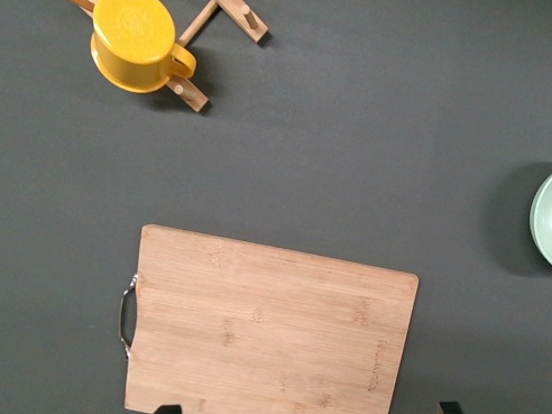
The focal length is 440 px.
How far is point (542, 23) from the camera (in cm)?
47.2
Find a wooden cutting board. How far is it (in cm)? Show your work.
Location: (273, 341)
Endpoints: (137, 316), (399, 366)
Apparent span = sqrt((399 - 137)^2 + (366 - 316)^2) = 267 px
Real span: about 32.6 cm
Distance = focal length * real span / apparent span = 440 * 32.6 / 267 = 53.7 cm
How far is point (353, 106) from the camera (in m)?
0.490
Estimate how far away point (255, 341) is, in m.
0.530
